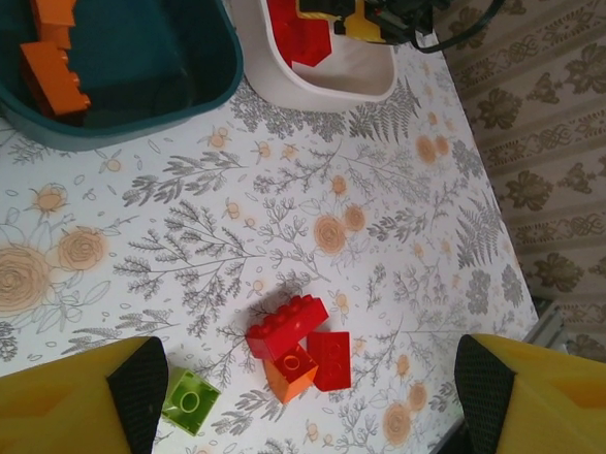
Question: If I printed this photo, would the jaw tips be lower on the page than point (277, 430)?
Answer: no

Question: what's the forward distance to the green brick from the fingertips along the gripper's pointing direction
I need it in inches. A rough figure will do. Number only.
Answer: 5

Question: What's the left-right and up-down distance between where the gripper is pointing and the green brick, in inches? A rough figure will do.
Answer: left 3, down 7

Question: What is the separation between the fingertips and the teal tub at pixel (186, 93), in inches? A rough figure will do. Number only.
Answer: 12

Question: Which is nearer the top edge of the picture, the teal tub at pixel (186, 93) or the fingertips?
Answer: the teal tub at pixel (186, 93)

